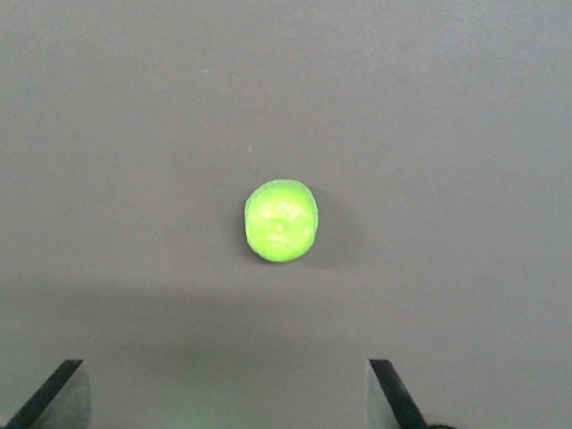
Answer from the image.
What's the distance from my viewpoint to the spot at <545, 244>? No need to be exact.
About 47 cm

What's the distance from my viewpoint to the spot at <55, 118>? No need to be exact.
About 46 cm

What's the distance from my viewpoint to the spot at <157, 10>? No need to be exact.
About 44 cm

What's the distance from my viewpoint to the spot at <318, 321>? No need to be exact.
About 49 cm

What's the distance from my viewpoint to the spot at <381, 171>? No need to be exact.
About 46 cm

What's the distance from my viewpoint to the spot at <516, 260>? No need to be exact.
About 48 cm

